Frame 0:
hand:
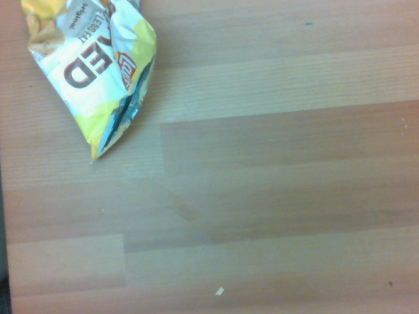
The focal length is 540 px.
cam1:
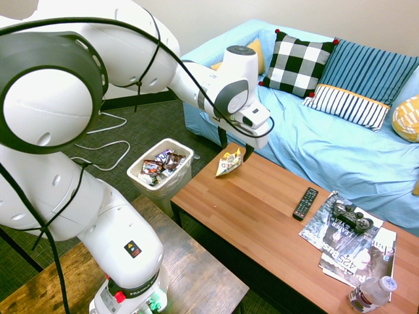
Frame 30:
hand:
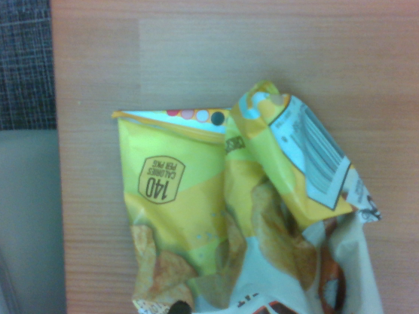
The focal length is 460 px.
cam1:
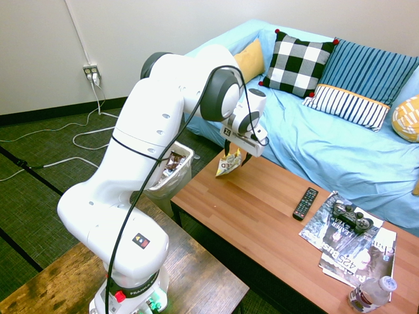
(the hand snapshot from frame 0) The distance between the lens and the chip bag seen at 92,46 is 41.3 cm.
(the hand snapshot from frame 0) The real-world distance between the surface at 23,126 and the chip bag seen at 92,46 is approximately 8.7 cm.
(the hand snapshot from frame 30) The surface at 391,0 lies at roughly 15.5 cm from the camera.
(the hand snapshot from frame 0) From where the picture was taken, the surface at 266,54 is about 42.9 cm away.
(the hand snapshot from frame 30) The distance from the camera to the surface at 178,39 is 16.6 cm.
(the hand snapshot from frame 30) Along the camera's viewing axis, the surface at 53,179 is 49.9 cm out.
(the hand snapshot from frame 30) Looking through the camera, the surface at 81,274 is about 19.0 cm away.
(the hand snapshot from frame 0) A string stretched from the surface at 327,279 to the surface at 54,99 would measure 26.0 cm.
